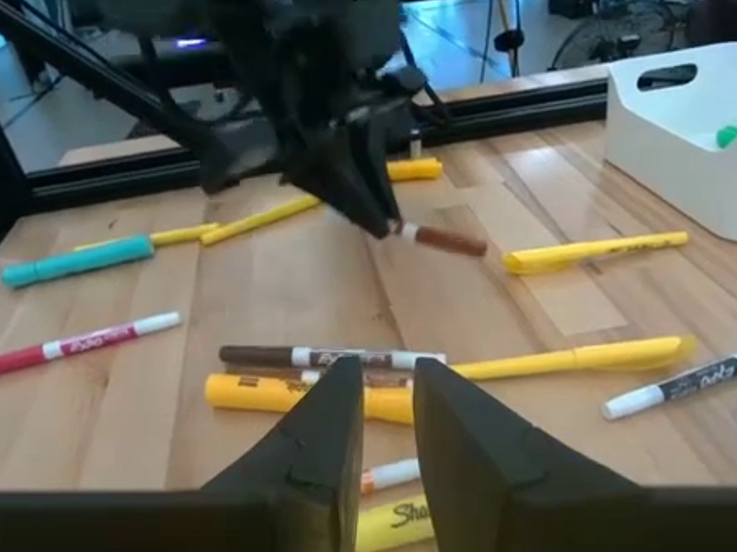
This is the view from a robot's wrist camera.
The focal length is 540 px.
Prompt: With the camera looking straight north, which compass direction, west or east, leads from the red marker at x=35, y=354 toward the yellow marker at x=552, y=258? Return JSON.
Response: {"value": "east"}

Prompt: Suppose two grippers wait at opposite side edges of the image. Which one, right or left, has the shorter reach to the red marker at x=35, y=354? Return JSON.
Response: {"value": "left"}

